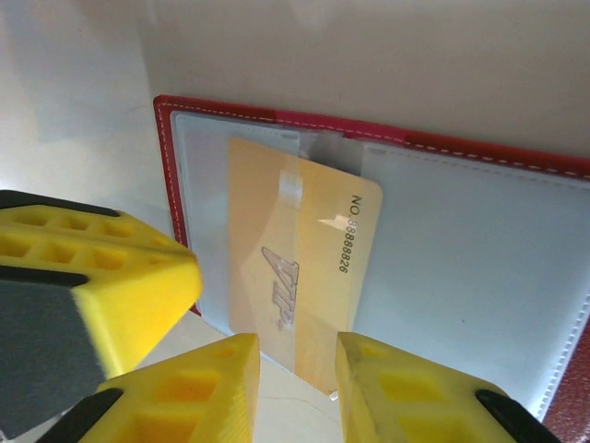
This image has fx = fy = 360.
lens-to-tan-gold credit card at pixel (295, 268) distance (centimetres): 12.0
greater camera distance (pixel (35, 392), pixel (215, 54)): pixel (215, 54)
shallower of pixel (377, 140) and pixel (123, 110): pixel (377, 140)
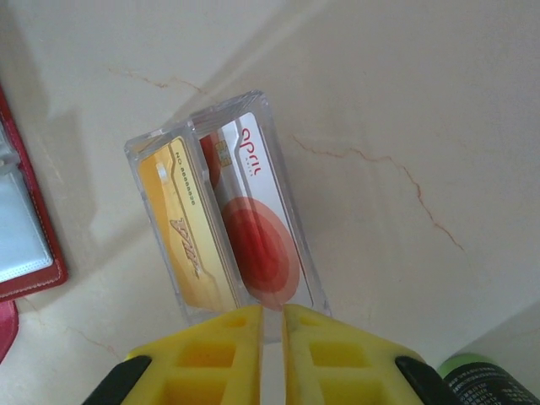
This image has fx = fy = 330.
lens-to-pixel (456, 29) distance (centimetres): 18.4
greater camera distance (the credit cards at pixel (254, 244), pixel (99, 266)): pixel (99, 266)
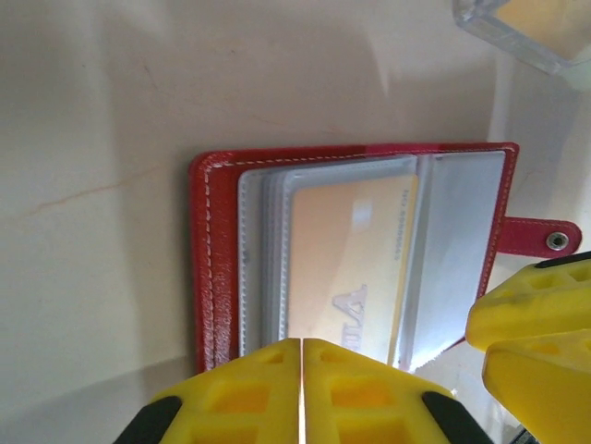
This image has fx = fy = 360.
lens-to-gold card at pixel (345, 269) distance (centimetres): 11.1
greater camera distance (pixel (464, 262), pixel (572, 300)): pixel (464, 262)
